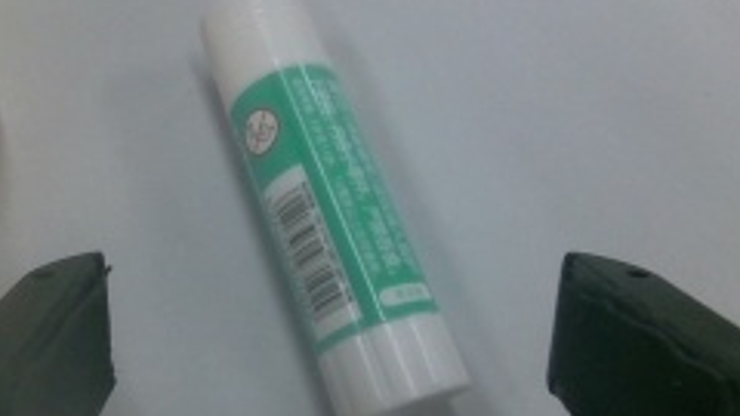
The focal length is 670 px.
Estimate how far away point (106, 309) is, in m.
0.097
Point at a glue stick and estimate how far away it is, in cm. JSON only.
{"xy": [368, 306], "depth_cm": 11.9}
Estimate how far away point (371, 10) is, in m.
0.173
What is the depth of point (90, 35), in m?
0.174
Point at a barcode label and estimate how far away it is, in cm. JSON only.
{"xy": [322, 285], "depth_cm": 12.3}
